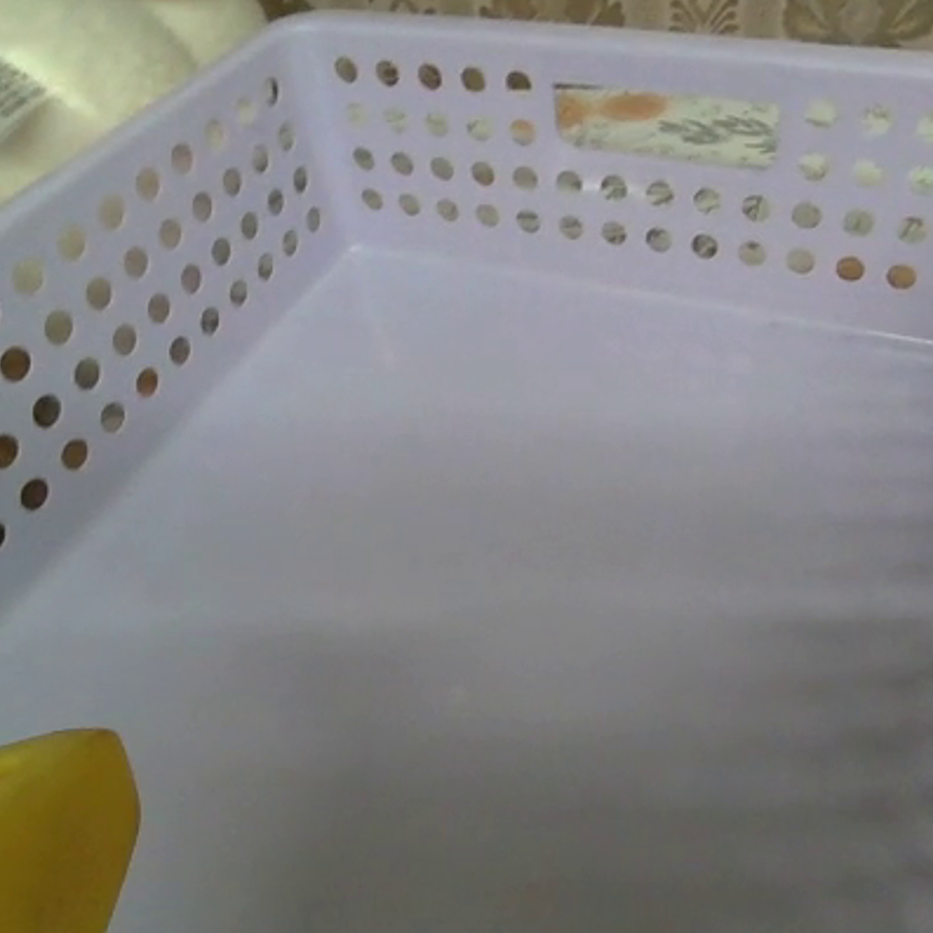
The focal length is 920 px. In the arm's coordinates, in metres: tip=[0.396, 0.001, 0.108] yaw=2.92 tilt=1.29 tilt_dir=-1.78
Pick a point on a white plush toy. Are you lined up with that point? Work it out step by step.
White plush toy: at (19, 29)
Spot straight below the gripper: below the picture
Offset right in the picture ~ -0.148 m
Offset up in the picture ~ 0.208 m
Picture right, in the arm's axes = (cos(yaw), sin(yaw)) = (cos(2.92), sin(2.92)) = (-0.976, 0.220)
Picture up, in the arm's axes = (-sin(yaw), cos(yaw)) = (-0.220, -0.976)
Move = offset right * picture right + offset up * picture up = -0.148 * (-0.976, 0.220) + 0.208 * (-0.220, -0.976) = (0.099, -0.236) m
Target = tip + move = (0.396, 0.001) + (0.099, -0.236) = (0.495, -0.235) m
Distance to move = sqrt(0.099**2 + (-0.236)**2) = 0.256 m
Lined up (within 0.02 m)? 0.256 >= 0.02, so no
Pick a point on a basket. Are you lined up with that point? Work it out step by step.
Basket: at (699, 170)
Spot straight below the gripper: below the picture
Offset right in the picture ~ 0.035 m
Offset up in the picture ~ 0.204 m
Picture right, in the arm's axes = (cos(yaw), sin(yaw)) = (cos(2.92), sin(2.92)) = (-0.976, 0.220)
Picture up, in the arm's axes = (-sin(yaw), cos(yaw)) = (-0.220, -0.976)
Move = offset right * picture right + offset up * picture up = 0.035 * (-0.976, 0.220) + 0.204 * (-0.220, -0.976) = (-0.079, -0.191) m
Target = tip + move = (0.396, 0.001) + (-0.079, -0.191) = (0.317, -0.190) m
Distance to move = sqrt((-0.079)**2 + (-0.191)**2) = 0.207 m
Lined up (within 0.02 m)? 0.207 >= 0.02, so no
